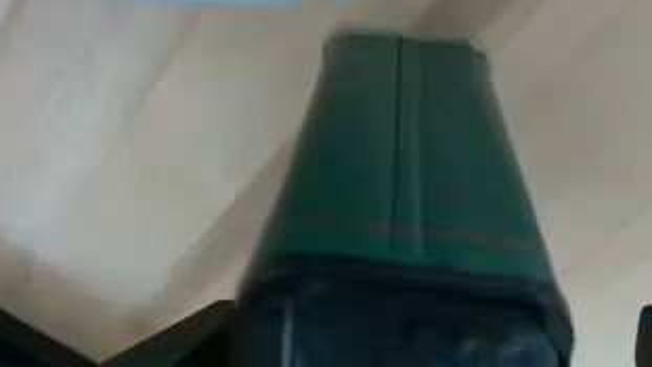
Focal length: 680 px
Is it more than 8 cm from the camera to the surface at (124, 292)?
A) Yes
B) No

A

